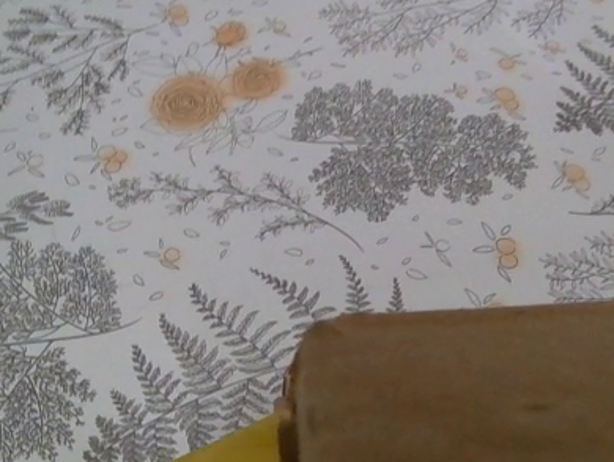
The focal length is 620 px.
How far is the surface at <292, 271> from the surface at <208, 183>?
66 mm

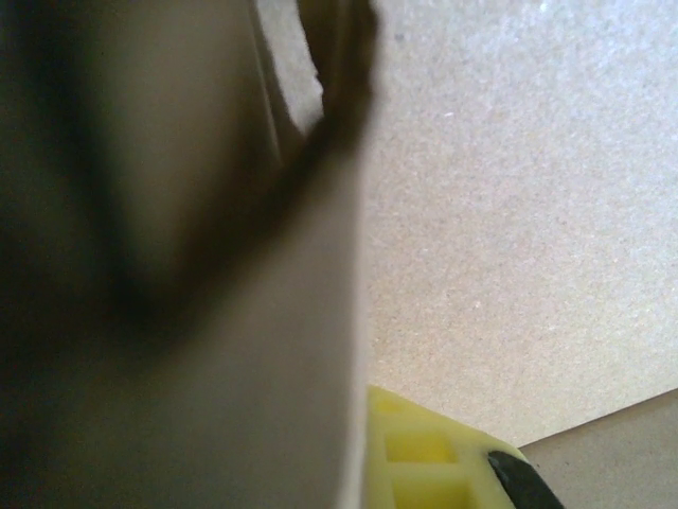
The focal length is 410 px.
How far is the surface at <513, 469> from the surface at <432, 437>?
15 mm

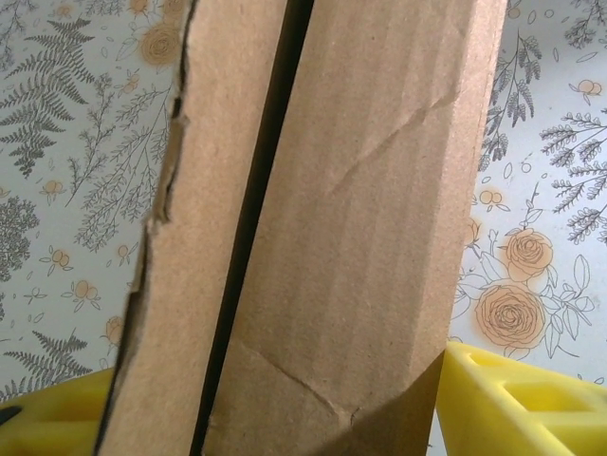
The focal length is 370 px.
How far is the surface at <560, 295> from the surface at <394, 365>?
197 mm

